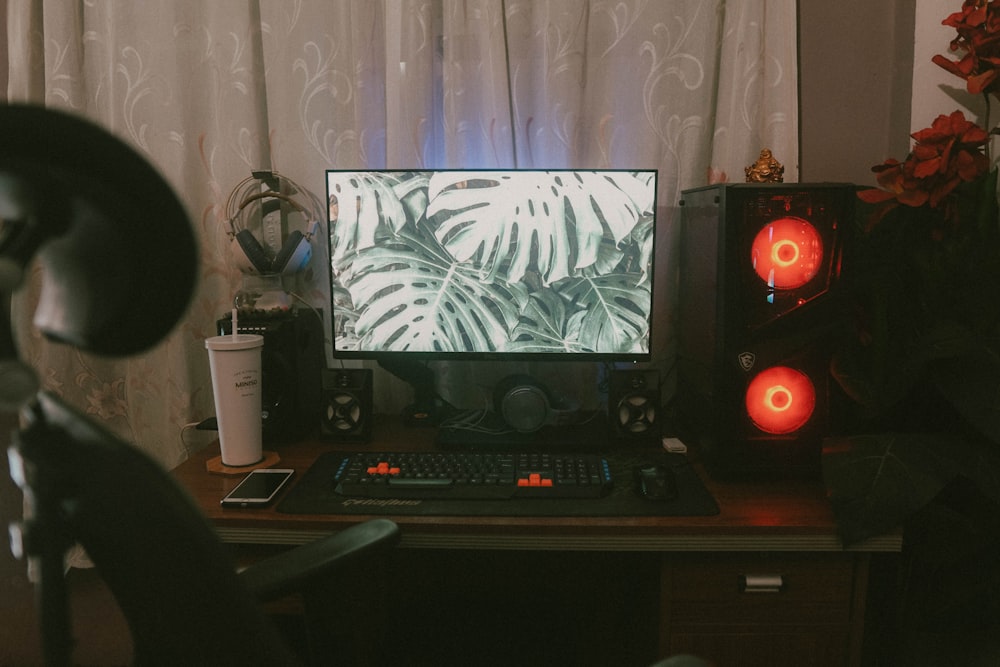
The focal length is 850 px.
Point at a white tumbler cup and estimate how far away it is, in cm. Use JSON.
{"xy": [237, 396], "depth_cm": 132.7}
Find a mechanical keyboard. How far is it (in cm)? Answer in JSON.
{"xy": [473, 474], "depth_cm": 125.0}
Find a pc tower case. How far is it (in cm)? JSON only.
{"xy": [761, 323], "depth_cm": 124.3}
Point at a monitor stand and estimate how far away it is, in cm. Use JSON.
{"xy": [517, 440], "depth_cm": 141.4}
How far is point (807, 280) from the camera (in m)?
1.24
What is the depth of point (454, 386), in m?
1.63
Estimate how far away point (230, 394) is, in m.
1.32
